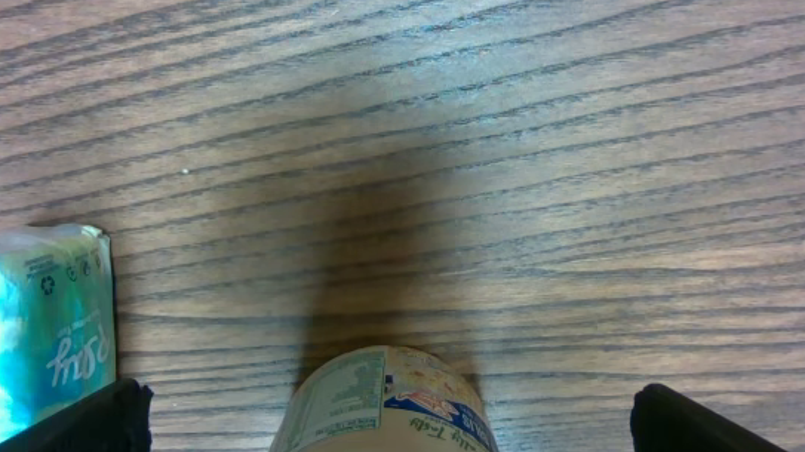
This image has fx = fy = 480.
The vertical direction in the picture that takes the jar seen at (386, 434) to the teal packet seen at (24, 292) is up.
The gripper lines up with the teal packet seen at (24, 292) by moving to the left.
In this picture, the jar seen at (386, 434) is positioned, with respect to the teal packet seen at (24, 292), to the right.
